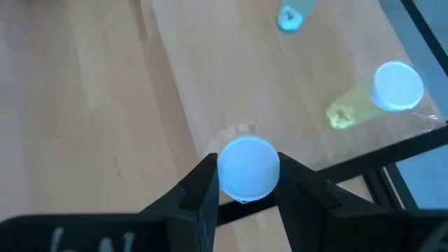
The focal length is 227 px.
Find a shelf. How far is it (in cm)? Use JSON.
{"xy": [231, 77], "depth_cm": 18.3}
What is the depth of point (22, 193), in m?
0.295
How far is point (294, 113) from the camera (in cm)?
17.7
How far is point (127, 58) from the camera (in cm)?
34.4
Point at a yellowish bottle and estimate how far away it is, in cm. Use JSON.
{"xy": [379, 98], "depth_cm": 11.9}
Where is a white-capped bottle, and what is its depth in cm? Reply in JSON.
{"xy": [248, 167], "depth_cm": 9.2}
